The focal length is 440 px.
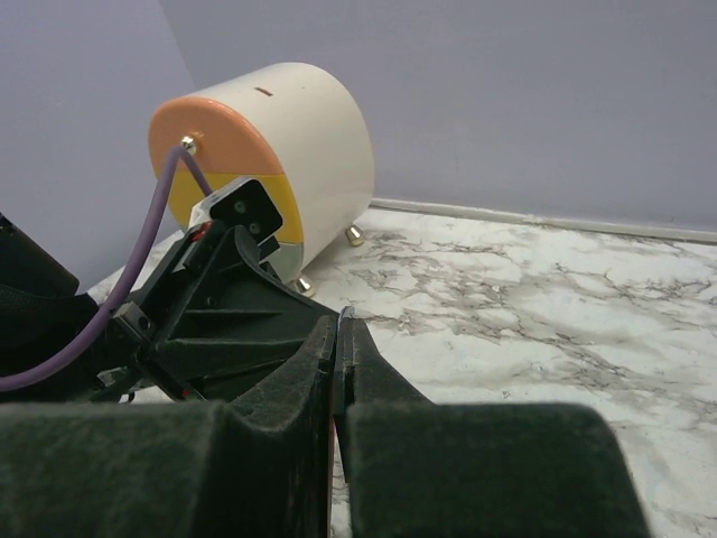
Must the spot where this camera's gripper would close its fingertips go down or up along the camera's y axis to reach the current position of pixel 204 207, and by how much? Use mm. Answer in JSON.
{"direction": "up", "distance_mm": 60}

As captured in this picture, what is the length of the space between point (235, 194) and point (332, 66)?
0.46 metres

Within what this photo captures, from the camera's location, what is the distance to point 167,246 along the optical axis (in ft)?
2.54

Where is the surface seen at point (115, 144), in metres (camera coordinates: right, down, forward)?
(-0.413, -0.214, 0.738)

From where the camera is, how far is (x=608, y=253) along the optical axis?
51.9cm

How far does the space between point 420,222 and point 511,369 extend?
31.1 cm

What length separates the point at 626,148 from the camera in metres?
0.53

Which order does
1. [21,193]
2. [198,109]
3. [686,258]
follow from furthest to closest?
1. [21,193]
2. [686,258]
3. [198,109]

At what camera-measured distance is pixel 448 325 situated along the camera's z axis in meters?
0.47

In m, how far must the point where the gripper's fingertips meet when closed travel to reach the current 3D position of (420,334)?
0.33

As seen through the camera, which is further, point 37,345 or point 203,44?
point 203,44

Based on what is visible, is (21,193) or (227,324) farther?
(21,193)

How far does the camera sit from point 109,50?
2.324 ft

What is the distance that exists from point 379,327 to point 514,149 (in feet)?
1.03

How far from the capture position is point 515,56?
531 mm

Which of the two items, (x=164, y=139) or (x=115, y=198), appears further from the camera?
(x=115, y=198)

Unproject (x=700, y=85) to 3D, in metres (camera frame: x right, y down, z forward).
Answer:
(0.356, -0.194, 0.457)

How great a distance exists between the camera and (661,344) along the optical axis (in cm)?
39.7

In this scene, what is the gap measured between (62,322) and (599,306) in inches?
18.14

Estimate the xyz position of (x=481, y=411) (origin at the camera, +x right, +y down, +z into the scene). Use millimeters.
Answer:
(9, 11, 34)

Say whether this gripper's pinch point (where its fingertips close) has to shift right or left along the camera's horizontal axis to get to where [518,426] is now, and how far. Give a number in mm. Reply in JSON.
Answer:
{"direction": "right", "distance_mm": 19}

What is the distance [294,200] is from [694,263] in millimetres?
438

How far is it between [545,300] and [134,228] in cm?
68.8

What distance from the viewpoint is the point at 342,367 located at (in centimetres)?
9.8

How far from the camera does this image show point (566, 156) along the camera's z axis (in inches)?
22.34

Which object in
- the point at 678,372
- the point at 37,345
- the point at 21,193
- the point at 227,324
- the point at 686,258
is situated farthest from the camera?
the point at 21,193

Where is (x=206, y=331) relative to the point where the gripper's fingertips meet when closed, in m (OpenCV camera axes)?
(-0.066, 0.010, 0.059)
